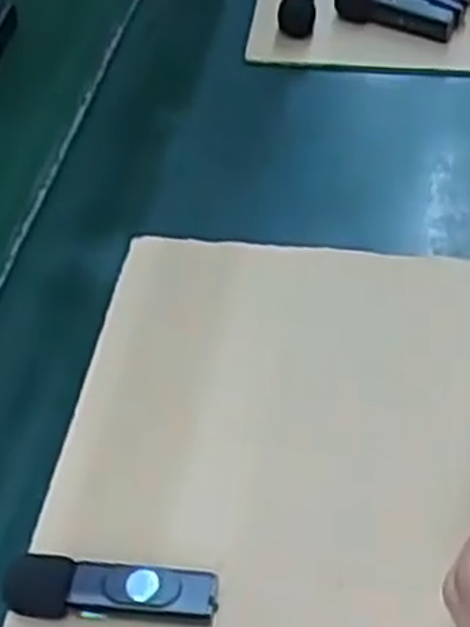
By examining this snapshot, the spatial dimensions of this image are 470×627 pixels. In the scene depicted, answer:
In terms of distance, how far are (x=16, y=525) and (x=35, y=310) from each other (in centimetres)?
10.0

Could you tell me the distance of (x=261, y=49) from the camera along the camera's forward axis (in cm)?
48.8

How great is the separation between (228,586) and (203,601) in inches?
0.51

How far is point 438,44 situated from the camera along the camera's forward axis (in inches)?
18.68

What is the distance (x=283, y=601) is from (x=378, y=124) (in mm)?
248

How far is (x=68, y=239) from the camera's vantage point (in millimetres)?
420

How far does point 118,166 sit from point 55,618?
0.214 m

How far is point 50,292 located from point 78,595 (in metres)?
0.142

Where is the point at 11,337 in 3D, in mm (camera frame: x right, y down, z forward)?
(-88, 9, 388)

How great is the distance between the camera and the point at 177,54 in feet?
1.593

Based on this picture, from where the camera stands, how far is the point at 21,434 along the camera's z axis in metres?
0.351

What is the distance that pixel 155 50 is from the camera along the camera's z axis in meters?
0.485

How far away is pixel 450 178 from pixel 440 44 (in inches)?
3.56

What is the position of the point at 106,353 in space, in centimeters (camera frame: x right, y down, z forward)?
(-4.9, 1.5, 37.3)

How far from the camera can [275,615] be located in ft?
0.990

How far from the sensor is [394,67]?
476mm

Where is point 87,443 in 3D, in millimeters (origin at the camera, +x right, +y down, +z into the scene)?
(-52, 46, 344)

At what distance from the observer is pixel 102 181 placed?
0.438m

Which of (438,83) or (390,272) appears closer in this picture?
(390,272)
